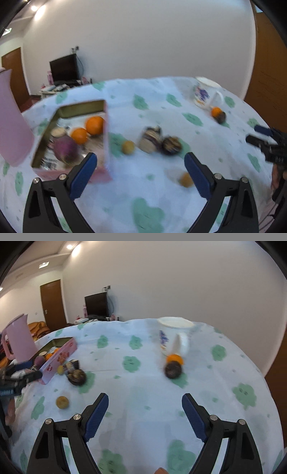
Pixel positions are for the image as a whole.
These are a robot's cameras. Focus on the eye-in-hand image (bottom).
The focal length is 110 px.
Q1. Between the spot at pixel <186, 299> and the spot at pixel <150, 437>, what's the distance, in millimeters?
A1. about 1269 millimeters

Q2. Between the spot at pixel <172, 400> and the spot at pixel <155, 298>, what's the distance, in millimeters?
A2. about 1334 millimeters

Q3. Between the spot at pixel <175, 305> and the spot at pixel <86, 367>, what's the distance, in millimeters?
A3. about 1195 millimeters

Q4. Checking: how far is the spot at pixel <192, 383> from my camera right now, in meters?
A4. about 0.223 meters

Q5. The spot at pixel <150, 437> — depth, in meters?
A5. about 0.133 meters

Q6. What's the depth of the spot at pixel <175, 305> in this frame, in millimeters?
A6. about 1147 millimeters

